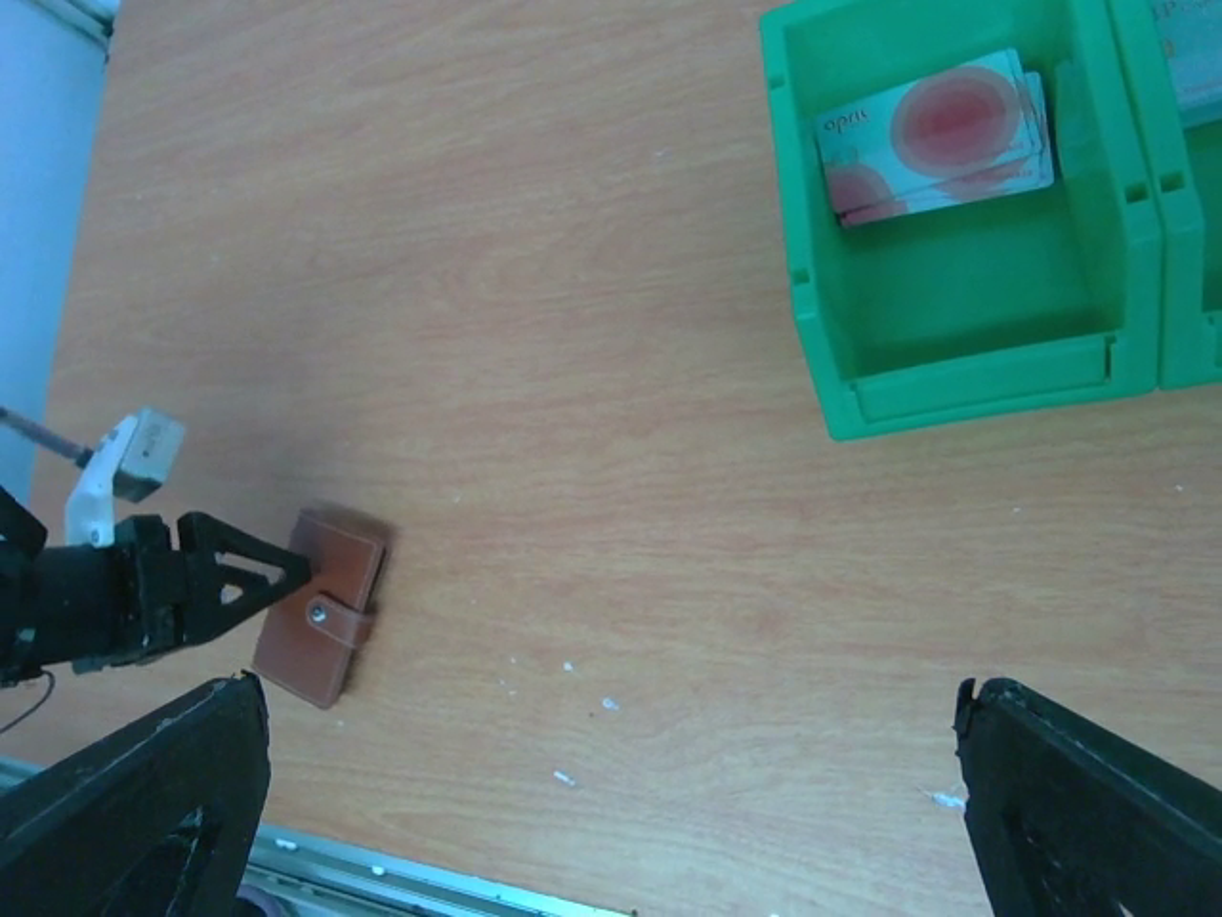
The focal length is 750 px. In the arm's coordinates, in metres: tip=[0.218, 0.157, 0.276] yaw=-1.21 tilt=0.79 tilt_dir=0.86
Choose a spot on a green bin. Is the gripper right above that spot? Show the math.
Green bin: at (1007, 304)
Going straight down, the gripper lands at: (876, 654)
Error right in the image: about 0.067 m
Error up in the image: about 0.151 m
Image right, in the arm's axes = (cos(yaw), sin(yaw)) = (cos(-1.21), sin(-1.21)) = (0.353, -0.936)
Image up, in the arm's axes = (-sin(yaw), cos(yaw)) = (0.936, 0.353)
Move = error right * image right + error up * image up = 0.067 * (0.353, -0.936) + 0.151 * (0.936, 0.353) = (0.165, -0.009) m
Goal = tip + move = (0.218, 0.157) + (0.165, -0.009) = (0.383, 0.148) m
Length of the move = sqrt(0.165^2 + (-0.009)^2) = 0.165 m
Lined up (within 0.02 m)? 0.165 >= 0.02, so no
